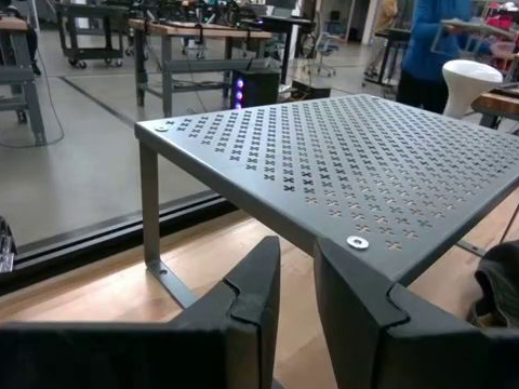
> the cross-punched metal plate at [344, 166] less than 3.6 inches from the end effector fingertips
No
